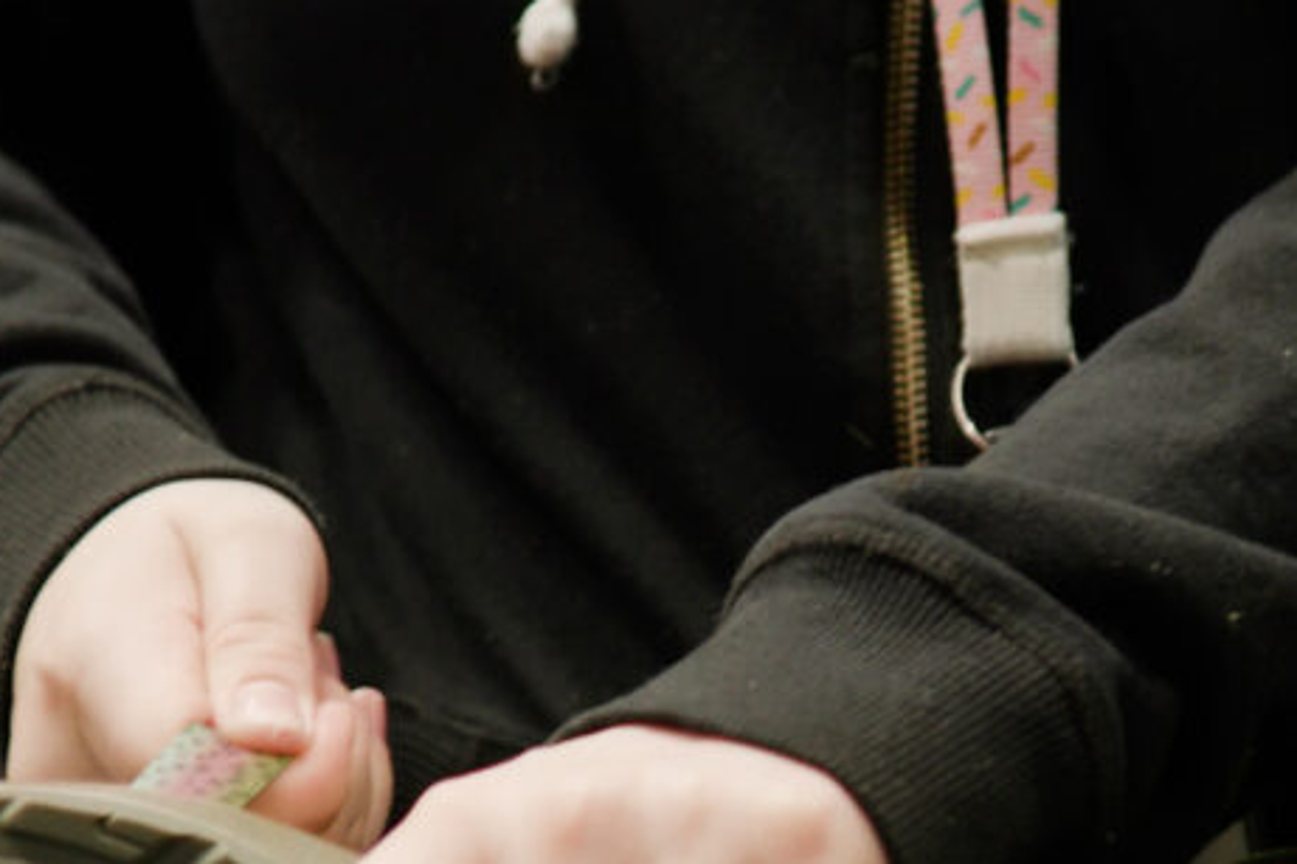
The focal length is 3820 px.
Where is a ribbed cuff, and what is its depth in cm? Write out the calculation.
Location: (907, 719)
Edges: (727, 617), (1109, 831)
Span in the image = sqrt((1109 - 727)^2 + (831 - 617)^2) = 438 px
Physical span ≈ 8.9 cm
Distance from the camera = focal length * physical span / span in the image = 3820 * 8.9 / 438 = 77.6 cm
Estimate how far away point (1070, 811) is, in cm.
80.3
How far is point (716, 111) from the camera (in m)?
0.962
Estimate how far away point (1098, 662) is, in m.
0.787
